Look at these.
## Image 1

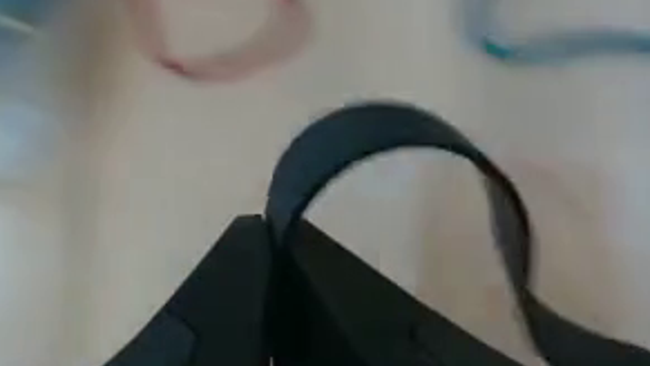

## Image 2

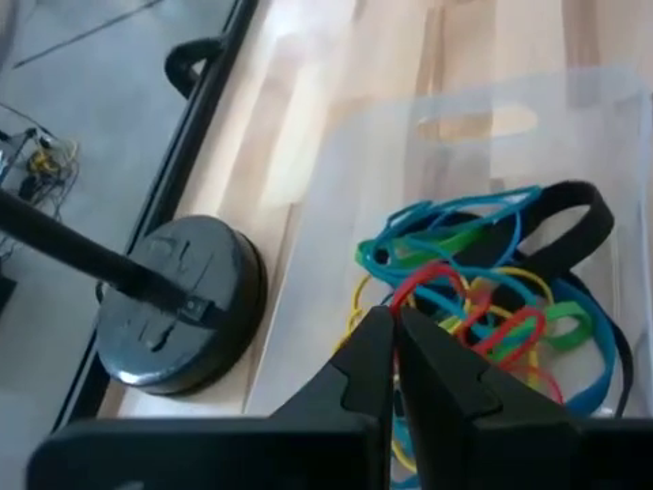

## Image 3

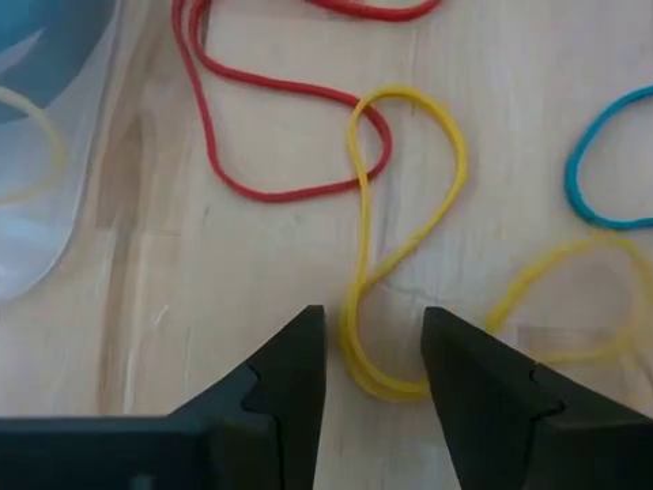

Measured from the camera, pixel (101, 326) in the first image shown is 8.2 inches away.
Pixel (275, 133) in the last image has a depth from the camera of 4.6 inches.
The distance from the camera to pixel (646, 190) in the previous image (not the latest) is 8.2 inches.
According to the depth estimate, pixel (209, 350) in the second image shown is 10.7 inches from the camera.
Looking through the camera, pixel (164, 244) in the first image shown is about 8.1 inches away.
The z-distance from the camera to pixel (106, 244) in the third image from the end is 8.3 inches.
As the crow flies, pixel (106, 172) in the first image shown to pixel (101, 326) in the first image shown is 1.8 inches.
